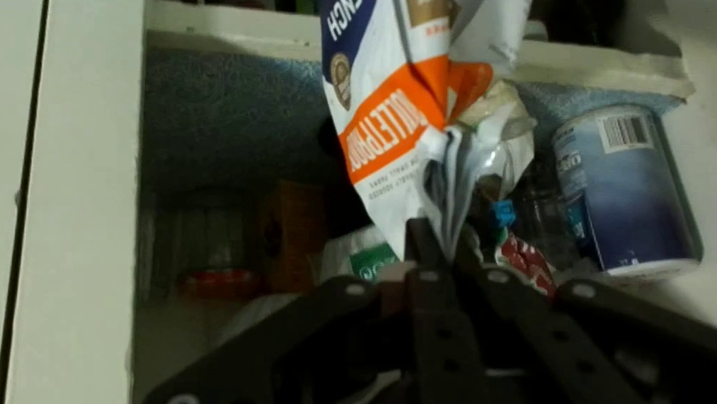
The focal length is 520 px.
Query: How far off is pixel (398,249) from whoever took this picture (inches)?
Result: 6.8
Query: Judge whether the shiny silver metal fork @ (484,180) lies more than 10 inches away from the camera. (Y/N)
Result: not in the image
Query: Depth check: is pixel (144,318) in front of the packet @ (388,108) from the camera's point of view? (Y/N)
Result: N
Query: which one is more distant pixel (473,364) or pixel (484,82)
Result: pixel (484,82)
